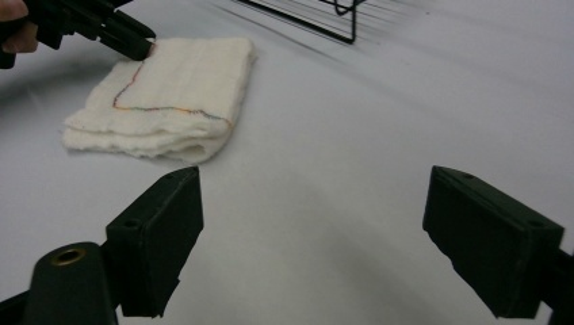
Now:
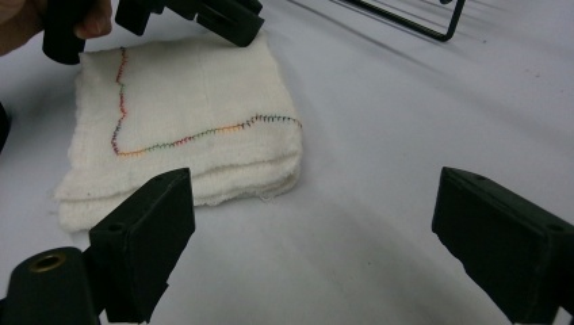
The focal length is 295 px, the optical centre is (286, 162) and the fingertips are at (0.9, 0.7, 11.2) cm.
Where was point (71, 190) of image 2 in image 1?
[75, 121]
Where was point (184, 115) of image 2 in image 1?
[162, 93]
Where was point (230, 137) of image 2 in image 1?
[179, 116]
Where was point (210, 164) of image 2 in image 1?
[157, 129]
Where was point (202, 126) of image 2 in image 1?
[167, 103]
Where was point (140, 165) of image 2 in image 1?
[120, 117]
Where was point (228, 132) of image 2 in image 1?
[179, 112]
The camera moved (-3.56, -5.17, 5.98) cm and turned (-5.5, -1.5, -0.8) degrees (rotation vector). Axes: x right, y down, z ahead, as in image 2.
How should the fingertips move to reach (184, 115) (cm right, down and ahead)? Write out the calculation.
Same point in image 1: (162, 93)
Lens distortion: small
Without the rotation = (162, 93) rotated by (5.5, 1.5, 0.8) degrees = (169, 62)
Disparity in y = 62 − 115 = -53 px
Pixels from centre = 62 − 162 = -100 px
Depth = (focal length × move down − pixels from centre × move ahead) ÷ disparity = (295 × (-5.17) − (-100) × 5.98) ÷ (-53) = (-1525.15 − (-598)) ÷ (-53) = -927.15 ÷ (-53) = 17.5 cm
Right of the camera = (x − centre x) × depth ÷ focal length = (184 − 286) × 17.5 ÷ 295 = -6.1 cm
Down from the camera = (y − centre y) × depth ÷ focal length = (115 − 162) × 17.5 ÷ 295 = -2.8 cm
Offset = (right, down, depth) − fingertips = (-6.1, -2.8, 17.5) − (0.9, 0.7, 11.2) = (-7.0, -3.5, 6.3) cm
Between the fingers? no
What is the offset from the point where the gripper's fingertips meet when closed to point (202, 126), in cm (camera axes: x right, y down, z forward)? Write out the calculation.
Same point in image 1: (167, 103)
Lens distortion: small
Without the rotation = (167, 103) rotated by (5.5, 1.5, 0.8) degrees = (174, 72)
Disparity in y = 72 − 126 = -54 px
Pixels from centre = 72 − 162 = -90 px
Depth = (focal length × move down − pixels from centre × move ahead) ÷ disparity = (295 × (-5.17) − (-90) × 5.98) ÷ (-54) = (-1525.15 − (-538.2)) ÷ (-54) = -986.95 ÷ (-54) = 18.3 cm
Right of the camera = (x − centre x) × depth ÷ focal length = (202 − 286) × 18.3 ÷ 295 = -5.2 cm
Down from the camera = (y − centre y) × depth ÷ focal length = (126 − 162) × 18.3 ÷ 295 = -2.2 cm
Offset = (right, down, depth) − fingertips = (-5.2, -2.2, 18.3) − (0.9, 0.7, 11.2) = (-6.1, -2.9, 7.1) cm
Between the fingers? no
